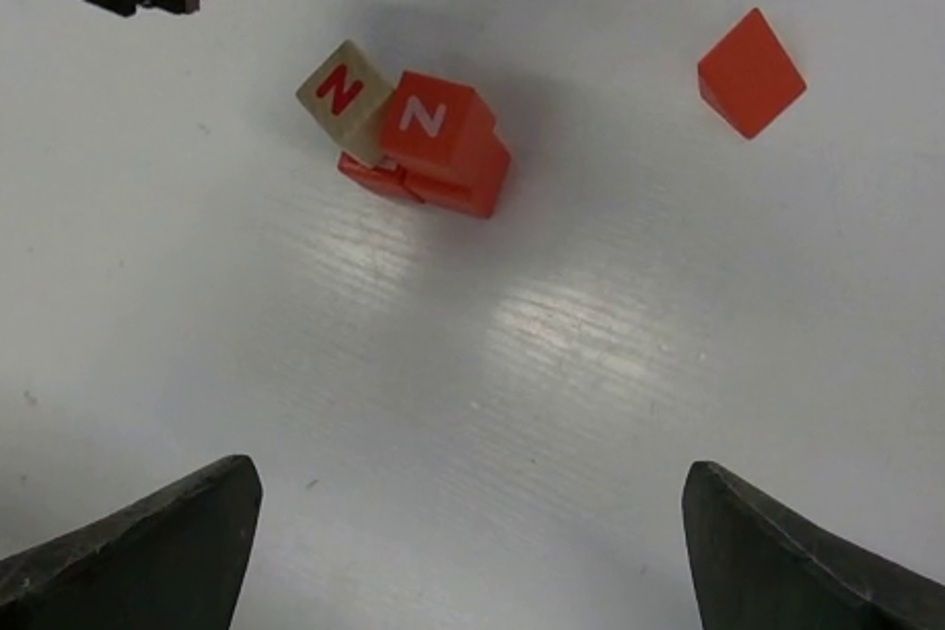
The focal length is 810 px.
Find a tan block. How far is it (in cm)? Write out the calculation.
Position in the image: (344, 93)
Edge pixels: (328, 132), (385, 81)
Apparent size = sqrt((385 - 328)^2 + (132 - 81)^2) = 76 px
Real size ≈ 2.8 cm
Depth = focal length * real size / apparent size = 810 * 2.8 / 76 = 29.8 cm
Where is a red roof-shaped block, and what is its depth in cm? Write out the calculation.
Position in the image: (752, 81)
Edge pixels: (721, 43), (784, 109)
Apparent size = sqrt((784 - 721)^2 + (109 - 43)^2) = 91 px
Real size ≈ 3.5 cm
Depth = focal length * real size / apparent size = 810 * 3.5 / 91 = 31.2 cm
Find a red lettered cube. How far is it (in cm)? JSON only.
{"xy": [386, 180], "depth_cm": 32.2}
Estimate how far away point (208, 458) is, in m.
0.37
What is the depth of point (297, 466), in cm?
35.5
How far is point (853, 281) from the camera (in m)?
0.30
